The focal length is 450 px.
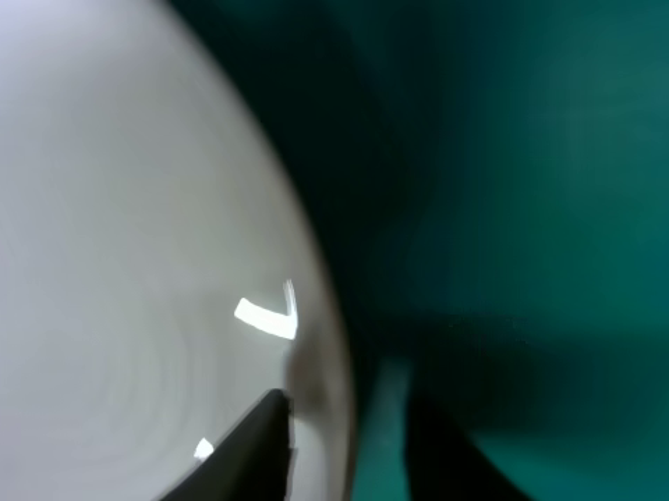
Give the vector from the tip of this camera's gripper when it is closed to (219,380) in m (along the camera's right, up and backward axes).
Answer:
(-0.030, 0.002, -0.017)

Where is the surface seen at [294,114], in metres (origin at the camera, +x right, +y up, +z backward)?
(-0.007, 0.026, -0.086)

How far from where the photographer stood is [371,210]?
0.290 feet

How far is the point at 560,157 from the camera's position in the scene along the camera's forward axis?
0.077 meters

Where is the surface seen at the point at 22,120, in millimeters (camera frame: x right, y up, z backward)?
(-71, 30, -103)

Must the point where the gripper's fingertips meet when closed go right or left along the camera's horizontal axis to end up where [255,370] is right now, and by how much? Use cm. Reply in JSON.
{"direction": "left", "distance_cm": 2.1}

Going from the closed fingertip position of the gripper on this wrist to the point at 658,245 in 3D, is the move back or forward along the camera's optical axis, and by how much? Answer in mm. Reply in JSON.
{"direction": "back", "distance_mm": 18}

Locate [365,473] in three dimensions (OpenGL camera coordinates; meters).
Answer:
(0.008, -0.055, -0.110)

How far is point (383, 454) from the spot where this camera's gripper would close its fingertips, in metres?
0.020

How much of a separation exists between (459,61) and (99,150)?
79 millimetres

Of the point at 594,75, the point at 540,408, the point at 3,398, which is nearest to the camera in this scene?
the point at 594,75

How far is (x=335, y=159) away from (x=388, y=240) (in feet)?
0.062

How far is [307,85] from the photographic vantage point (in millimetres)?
84

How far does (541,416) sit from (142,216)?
0.320 ft

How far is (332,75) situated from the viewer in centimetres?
8.2

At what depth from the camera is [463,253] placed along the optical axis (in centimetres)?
8.6

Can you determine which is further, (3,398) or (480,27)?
(3,398)

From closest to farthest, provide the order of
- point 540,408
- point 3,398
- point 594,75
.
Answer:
1. point 594,75
2. point 540,408
3. point 3,398

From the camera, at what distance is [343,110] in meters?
0.083

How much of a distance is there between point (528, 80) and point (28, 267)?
0.399 ft

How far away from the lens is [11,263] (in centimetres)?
11.6

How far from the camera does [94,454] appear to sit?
0.419ft

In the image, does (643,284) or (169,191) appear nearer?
(643,284)

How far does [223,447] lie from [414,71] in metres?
0.069

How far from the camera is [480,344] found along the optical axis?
0.092m
